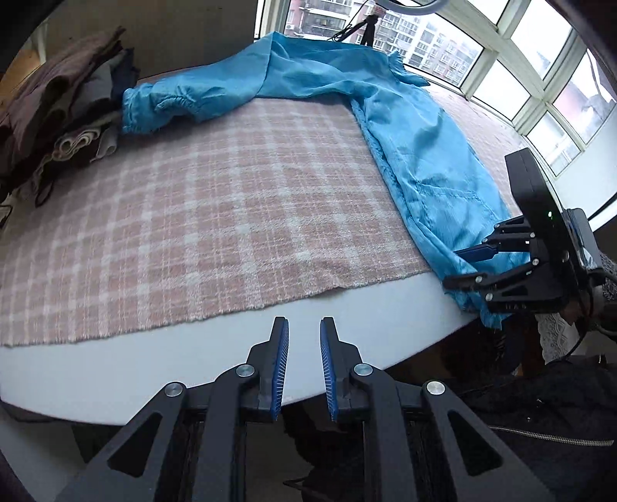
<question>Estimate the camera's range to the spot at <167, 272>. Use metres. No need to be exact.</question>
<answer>0.17 m</answer>
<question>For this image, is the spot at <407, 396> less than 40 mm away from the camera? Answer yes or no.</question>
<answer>no</answer>
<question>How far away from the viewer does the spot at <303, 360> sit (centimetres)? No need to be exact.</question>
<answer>17 cm</answer>
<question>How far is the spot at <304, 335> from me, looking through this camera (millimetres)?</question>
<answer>176 mm</answer>
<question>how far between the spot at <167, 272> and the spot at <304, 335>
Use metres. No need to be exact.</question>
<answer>0.12 m</answer>
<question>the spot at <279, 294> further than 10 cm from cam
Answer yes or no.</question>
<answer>yes</answer>
